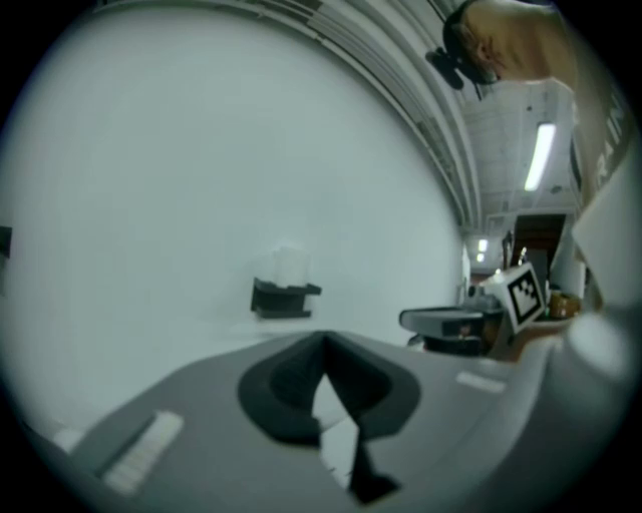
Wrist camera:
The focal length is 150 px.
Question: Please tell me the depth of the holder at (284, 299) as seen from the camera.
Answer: 17.2 in, roughly.

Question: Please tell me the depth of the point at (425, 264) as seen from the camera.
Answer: 45.5 in, roughly.

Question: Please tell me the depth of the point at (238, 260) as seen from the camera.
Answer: 14.3 in, roughly.

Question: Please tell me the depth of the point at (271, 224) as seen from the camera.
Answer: 16.3 in, roughly.

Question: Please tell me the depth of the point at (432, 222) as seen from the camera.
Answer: 51.1 in, roughly.

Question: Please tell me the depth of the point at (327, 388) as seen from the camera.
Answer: 20.8 in, roughly.

